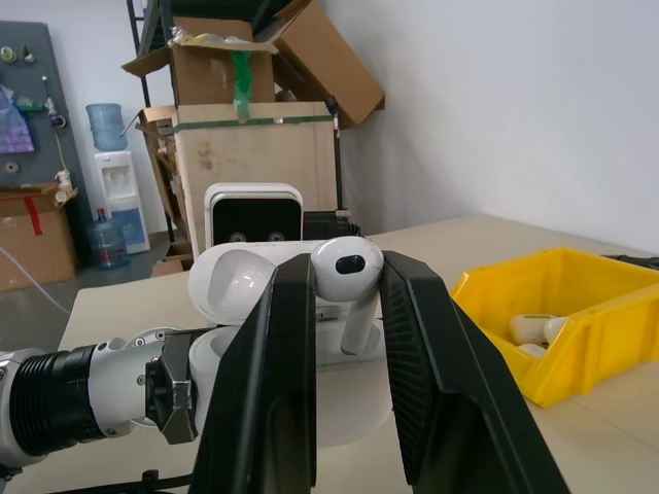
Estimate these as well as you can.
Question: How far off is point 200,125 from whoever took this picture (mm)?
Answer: 914 millimeters

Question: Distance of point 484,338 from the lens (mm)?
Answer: 67 millimeters

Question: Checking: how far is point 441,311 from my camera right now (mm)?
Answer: 70 millimeters

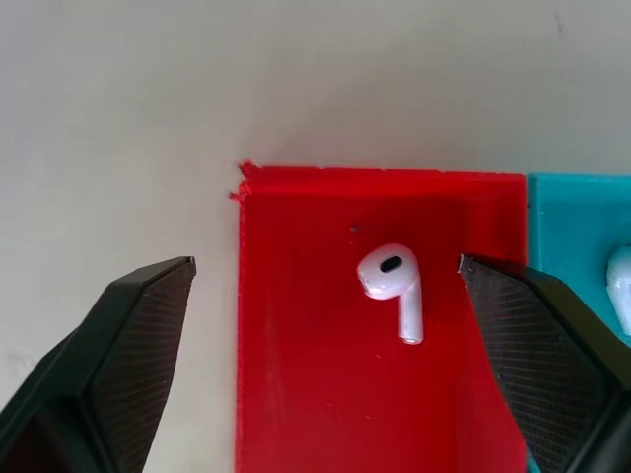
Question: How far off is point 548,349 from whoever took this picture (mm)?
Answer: 67 millimeters

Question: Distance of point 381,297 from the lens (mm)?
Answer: 120 millimeters

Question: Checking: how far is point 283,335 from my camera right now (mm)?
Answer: 120 millimeters

